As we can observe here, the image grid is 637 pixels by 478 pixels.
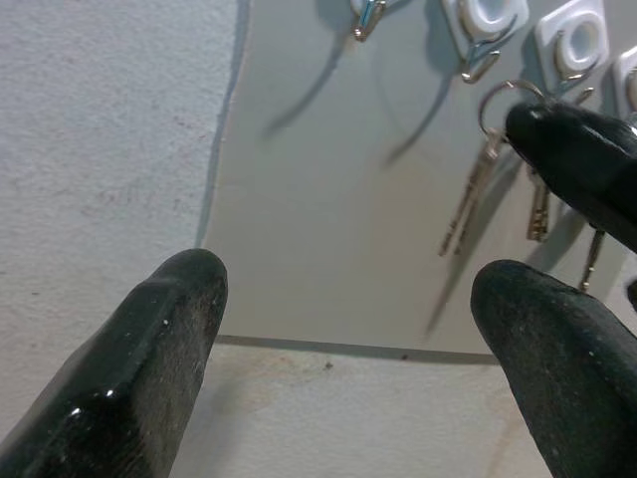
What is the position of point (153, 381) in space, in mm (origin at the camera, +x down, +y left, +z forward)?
(22, 26, 62)

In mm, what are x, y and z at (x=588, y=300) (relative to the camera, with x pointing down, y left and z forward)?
(12, -49, 75)

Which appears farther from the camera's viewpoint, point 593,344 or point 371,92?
point 371,92

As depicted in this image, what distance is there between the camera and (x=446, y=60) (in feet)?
0.66

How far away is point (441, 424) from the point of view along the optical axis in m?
0.28

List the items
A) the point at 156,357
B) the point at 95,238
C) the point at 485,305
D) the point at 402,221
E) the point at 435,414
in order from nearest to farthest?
the point at 156,357
the point at 485,305
the point at 95,238
the point at 402,221
the point at 435,414

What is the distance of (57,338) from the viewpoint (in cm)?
18.3

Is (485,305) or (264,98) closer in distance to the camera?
(485,305)

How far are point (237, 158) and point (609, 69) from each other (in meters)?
0.22

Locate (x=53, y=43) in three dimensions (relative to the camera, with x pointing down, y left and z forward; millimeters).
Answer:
(-74, 103, 153)

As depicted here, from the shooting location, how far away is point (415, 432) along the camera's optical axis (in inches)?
10.92

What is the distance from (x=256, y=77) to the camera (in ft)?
0.58

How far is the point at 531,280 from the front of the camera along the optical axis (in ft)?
0.28

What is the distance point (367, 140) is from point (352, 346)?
0.383 feet

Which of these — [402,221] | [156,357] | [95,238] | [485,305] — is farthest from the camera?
[402,221]

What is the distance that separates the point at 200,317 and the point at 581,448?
7.0 cm

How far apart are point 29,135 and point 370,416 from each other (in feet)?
0.77

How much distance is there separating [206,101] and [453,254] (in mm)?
158

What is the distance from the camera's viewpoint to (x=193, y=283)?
0.08 m

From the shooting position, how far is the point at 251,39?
0.17m

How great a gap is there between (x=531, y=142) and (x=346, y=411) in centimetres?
19.0

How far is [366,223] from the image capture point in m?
0.21
